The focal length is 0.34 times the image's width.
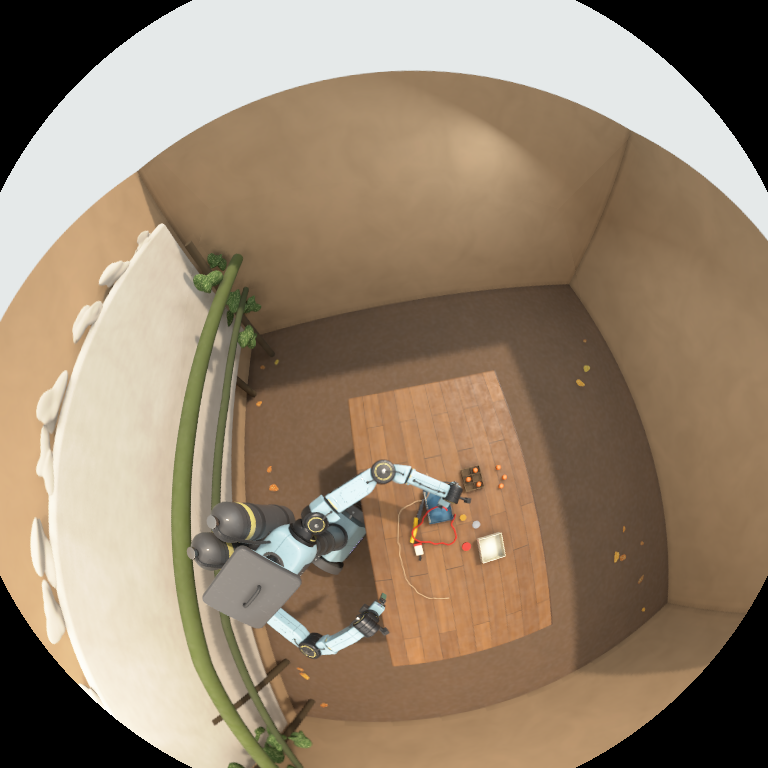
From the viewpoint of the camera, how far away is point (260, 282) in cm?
217.1

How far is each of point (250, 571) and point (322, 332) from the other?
247.8 centimetres

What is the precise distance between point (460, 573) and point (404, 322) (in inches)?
90.37

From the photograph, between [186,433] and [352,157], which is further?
[352,157]

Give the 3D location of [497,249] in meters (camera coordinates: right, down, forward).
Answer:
(1.163, -1.379, 2.230)

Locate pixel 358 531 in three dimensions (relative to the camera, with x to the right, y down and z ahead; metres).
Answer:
(-0.173, 0.998, 1.551)

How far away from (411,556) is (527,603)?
0.718m

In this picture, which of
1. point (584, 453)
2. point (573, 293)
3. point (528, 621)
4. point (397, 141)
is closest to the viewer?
point (528, 621)

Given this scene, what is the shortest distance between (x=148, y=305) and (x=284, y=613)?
5.958ft

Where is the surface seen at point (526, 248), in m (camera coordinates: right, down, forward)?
(1.527, -1.452, 2.217)

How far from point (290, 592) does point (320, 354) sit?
227.9 cm

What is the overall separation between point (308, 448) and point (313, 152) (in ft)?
7.751

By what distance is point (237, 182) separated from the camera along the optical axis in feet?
4.133

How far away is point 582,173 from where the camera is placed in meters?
1.316

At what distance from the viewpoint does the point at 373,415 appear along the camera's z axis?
1420 millimetres

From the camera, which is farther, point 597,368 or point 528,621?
point 597,368

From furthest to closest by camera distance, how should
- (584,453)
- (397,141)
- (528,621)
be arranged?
(584,453), (397,141), (528,621)

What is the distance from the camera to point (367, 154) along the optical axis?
1.311 m

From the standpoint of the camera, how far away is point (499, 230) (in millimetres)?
2016

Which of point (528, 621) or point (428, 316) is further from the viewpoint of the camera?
point (428, 316)

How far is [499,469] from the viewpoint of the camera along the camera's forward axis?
1211 mm

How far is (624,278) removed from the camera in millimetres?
1740

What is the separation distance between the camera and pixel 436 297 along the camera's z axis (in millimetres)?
2774
